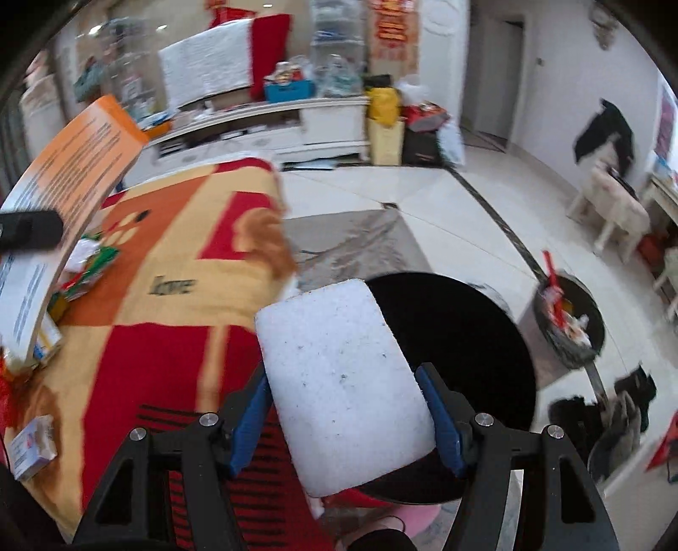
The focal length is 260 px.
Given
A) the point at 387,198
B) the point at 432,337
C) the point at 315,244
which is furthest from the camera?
the point at 387,198

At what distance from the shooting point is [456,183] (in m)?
1.448

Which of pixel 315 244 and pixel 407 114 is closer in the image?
pixel 315 244

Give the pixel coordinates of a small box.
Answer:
(32, 445)

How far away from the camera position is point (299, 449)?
86 millimetres

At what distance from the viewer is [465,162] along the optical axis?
1.717 meters

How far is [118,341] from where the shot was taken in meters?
0.175

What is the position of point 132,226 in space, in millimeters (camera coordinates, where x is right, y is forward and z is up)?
(-329, 304, 117)

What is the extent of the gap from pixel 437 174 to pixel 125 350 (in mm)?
1825

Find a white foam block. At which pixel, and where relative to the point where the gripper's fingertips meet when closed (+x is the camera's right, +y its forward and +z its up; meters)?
(343, 382), offset (0.000, -0.029, 0.004)

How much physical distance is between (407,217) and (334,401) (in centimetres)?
120.1

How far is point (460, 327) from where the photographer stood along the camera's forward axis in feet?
0.844

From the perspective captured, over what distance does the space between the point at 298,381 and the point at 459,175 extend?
6.237 ft

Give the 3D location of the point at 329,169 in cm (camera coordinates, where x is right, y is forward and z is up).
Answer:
(-7.2, 155.4, 85.8)

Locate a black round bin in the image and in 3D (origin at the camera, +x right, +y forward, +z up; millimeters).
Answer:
[466, 352], at (138, 260, -56)

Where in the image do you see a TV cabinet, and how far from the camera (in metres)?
(262, 122), 1.459 metres

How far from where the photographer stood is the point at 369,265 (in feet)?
3.122

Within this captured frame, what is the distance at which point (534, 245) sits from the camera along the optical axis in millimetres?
1060

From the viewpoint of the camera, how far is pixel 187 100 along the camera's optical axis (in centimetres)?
127.7

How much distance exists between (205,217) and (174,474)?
29.4 cm

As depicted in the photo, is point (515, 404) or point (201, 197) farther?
point (201, 197)
